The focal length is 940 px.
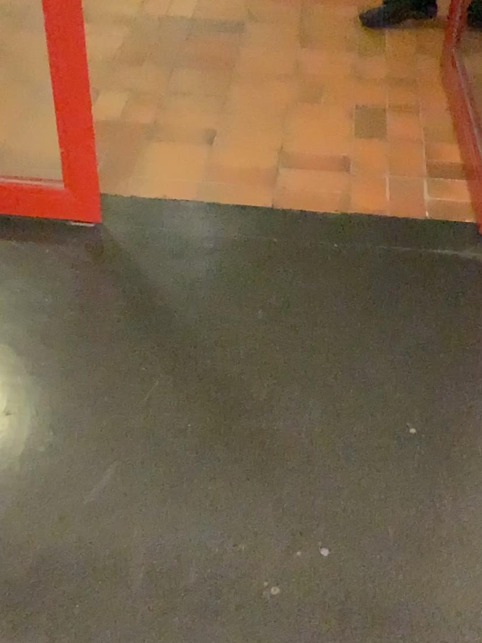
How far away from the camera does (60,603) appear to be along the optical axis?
5.13 feet

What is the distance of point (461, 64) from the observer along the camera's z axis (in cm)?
322

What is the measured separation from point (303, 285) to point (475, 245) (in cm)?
48

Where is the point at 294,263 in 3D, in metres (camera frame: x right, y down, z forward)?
(0.13, -0.14, 2.33)

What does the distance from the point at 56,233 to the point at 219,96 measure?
2.84 ft

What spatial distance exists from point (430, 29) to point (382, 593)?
2.45m

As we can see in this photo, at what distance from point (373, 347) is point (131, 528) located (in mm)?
708

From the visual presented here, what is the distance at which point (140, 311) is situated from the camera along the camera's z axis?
7.11ft

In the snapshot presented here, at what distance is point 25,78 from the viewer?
3.07 metres

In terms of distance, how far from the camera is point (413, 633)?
5.05ft

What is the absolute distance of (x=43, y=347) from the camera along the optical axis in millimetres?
2069

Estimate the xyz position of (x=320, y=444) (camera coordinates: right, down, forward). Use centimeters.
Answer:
(16, 24, 187)

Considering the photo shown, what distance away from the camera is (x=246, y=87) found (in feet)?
10.0

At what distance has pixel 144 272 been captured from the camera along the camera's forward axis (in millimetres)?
2283

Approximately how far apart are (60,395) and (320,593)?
0.70 meters

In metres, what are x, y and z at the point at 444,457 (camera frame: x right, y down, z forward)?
(0.40, 0.27, 1.84)

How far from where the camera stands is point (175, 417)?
1914mm
